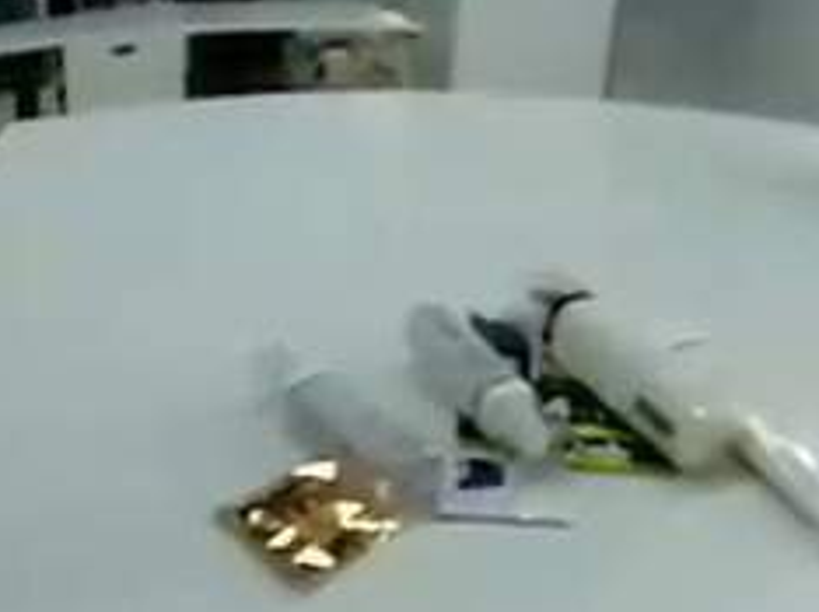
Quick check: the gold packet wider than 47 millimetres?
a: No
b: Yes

b

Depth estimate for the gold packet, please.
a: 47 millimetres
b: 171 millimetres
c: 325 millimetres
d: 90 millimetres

c

